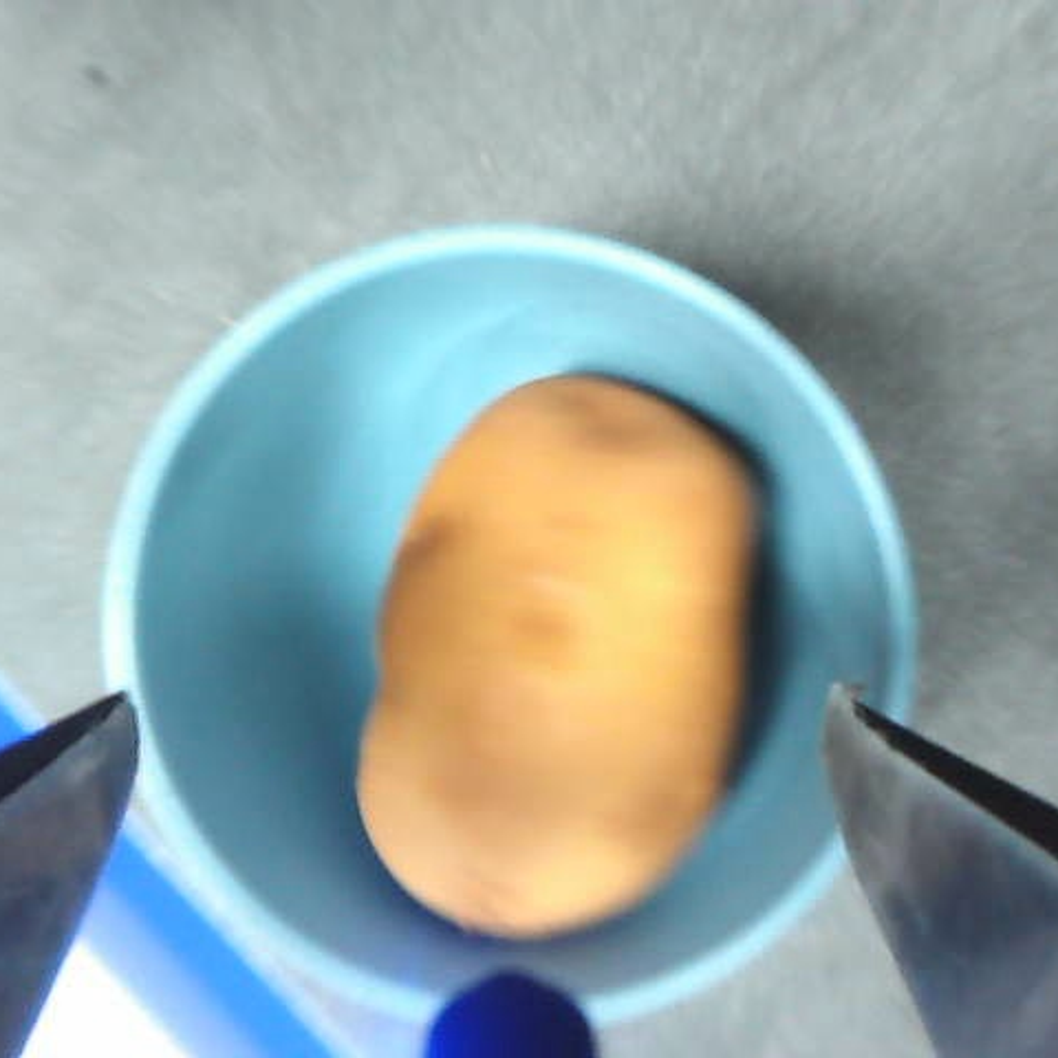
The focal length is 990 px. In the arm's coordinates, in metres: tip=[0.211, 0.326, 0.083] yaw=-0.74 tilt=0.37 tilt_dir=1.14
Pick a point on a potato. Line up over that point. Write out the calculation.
Potato: pixel (558, 649)
Spot straight below the gripper: (536, 645)
Gap right in the picture ~ 0.008 m
Gap up in the picture ~ 0.007 m
Picture right, in the arm's axes = (cos(yaw), sin(yaw)) = (cos(-0.74), sin(-0.74)) = (0.738, -0.674)
Picture up, in the arm's axes = (-sin(yaw), cos(yaw)) = (0.674, 0.738)
Move = gap right * picture right + gap up * picture up = 0.008 * (0.738, -0.674) + 0.007 * (0.674, 0.738) = (0.011, 0.000) m
Target = tip + move = (0.211, 0.326) + (0.011, 0.000) = (0.222, 0.326) m
Length of the move = sqrt(0.011**2 + 0.000**2) = 0.011 m
Lined up before the move (within 0.02 m)? 0.011 < 0.02, so yes
